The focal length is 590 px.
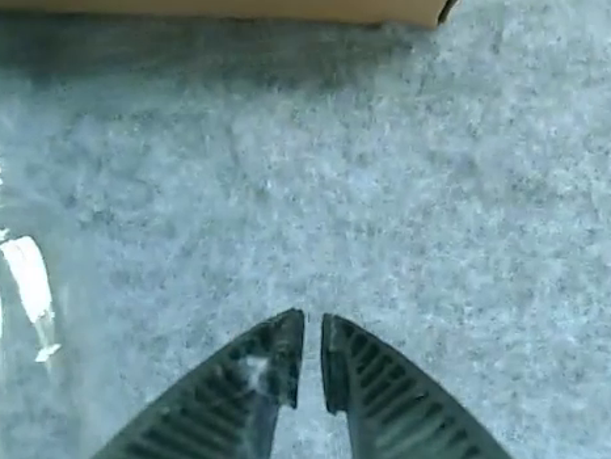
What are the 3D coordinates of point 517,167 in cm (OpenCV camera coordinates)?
(6.5, -1.9, 17.6)

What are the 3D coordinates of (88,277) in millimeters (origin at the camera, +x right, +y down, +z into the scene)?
(-60, 13, 170)

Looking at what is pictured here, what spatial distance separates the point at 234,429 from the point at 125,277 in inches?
3.50

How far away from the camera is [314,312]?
169mm

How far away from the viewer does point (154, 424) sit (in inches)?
3.65

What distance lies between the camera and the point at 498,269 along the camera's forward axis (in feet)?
0.562

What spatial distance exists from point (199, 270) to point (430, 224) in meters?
0.068

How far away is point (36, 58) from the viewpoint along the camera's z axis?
18.1 cm

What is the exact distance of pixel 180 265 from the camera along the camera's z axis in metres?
0.170

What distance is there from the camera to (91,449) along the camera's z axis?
0.163 meters

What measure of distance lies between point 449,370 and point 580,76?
0.101 m

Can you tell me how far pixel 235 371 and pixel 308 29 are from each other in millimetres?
116

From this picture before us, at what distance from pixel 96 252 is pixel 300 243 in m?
0.057

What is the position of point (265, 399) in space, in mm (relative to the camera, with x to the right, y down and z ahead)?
(-7, 29, 101)

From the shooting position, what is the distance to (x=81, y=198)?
0.570 ft

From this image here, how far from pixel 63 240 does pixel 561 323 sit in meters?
0.145

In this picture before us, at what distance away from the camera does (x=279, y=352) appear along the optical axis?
10.9cm

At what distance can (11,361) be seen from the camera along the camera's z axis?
16.7cm
